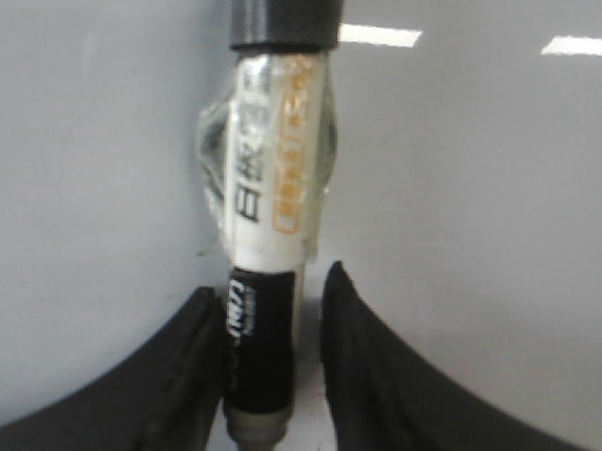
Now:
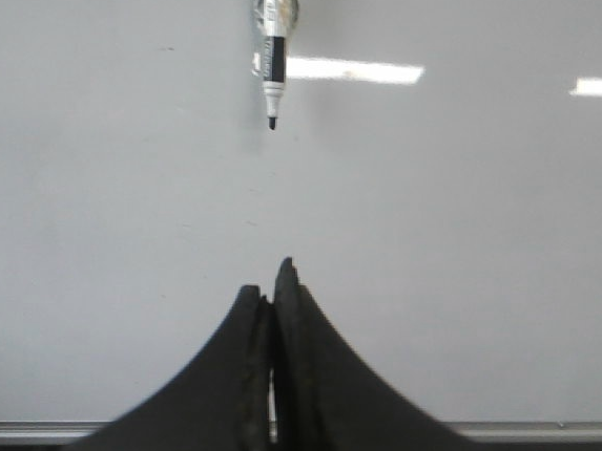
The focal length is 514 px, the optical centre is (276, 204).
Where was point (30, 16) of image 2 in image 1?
out of view
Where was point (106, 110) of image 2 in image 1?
out of view
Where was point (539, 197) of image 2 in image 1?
out of view
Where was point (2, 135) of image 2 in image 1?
out of view
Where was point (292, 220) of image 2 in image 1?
out of view
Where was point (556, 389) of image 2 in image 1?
out of view
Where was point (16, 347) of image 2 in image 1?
out of view
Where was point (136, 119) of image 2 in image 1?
out of view
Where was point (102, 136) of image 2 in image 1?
out of view
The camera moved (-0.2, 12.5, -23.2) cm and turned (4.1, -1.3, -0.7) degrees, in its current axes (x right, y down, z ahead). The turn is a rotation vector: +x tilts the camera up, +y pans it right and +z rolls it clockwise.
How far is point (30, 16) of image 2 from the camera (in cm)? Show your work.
In image 1: out of view, so can't triangulate
Depth by eye ≈ 33.4 cm
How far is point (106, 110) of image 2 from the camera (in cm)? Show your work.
In image 1: out of view, so can't triangulate
Depth by eye ≈ 34.9 cm
